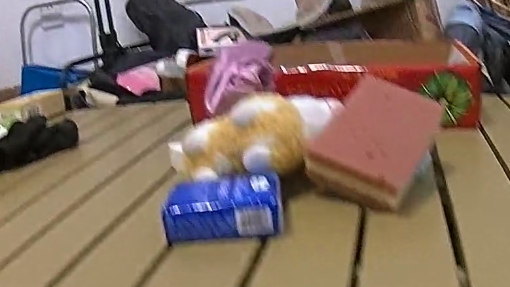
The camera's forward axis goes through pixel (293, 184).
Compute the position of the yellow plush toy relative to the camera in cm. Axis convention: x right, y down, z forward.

-2.5, -4.7, 34.2

